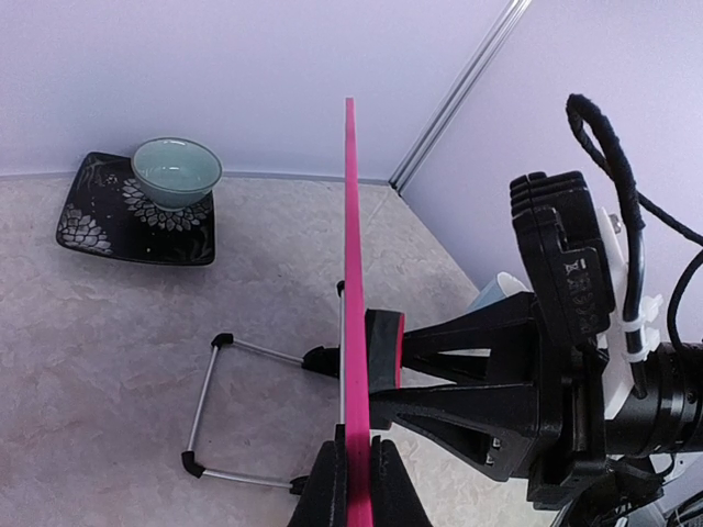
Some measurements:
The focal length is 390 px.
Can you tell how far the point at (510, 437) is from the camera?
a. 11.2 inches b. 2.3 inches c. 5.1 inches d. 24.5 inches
c. 5.1 inches
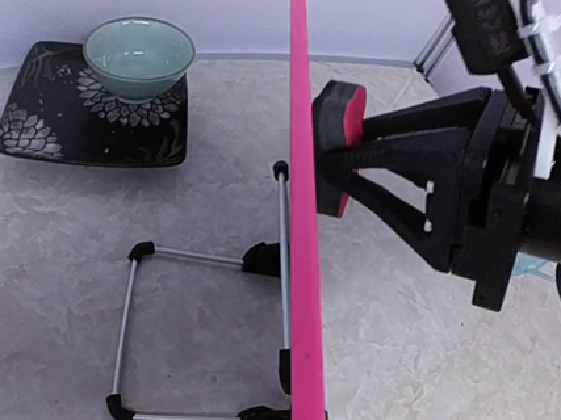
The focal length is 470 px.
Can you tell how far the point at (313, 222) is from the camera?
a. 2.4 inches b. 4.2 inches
b. 4.2 inches
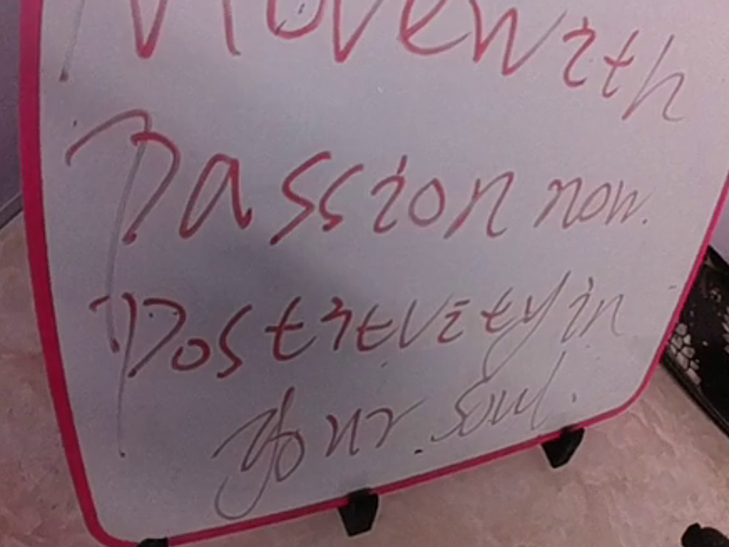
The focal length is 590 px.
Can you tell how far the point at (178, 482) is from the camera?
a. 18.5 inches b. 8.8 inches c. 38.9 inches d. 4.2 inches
b. 8.8 inches
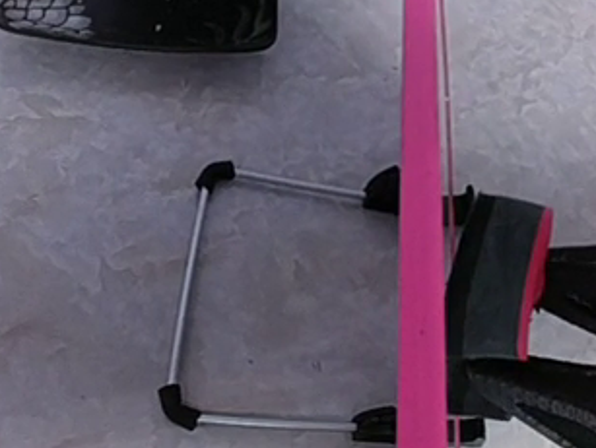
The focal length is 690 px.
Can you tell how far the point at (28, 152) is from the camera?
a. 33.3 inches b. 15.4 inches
b. 15.4 inches
